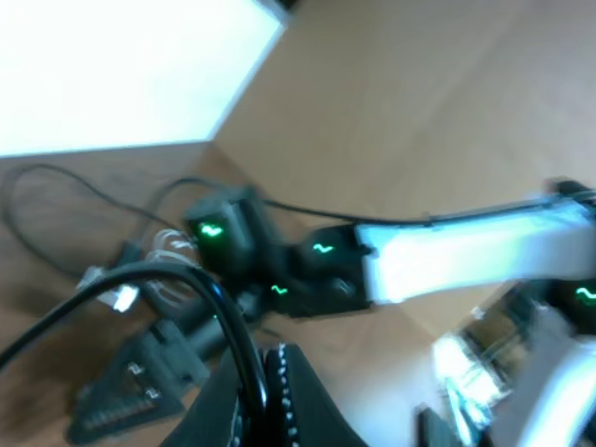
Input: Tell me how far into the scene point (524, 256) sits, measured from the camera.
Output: It's roughly 348 mm from the lens.
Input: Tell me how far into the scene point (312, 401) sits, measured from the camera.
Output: It's roughly 67 mm from the lens.
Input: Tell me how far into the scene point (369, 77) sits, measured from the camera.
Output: It's roughly 988 mm from the lens.
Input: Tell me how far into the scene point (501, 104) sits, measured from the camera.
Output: It's roughly 941 mm from the lens.
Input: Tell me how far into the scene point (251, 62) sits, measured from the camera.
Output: It's roughly 1009 mm from the lens.
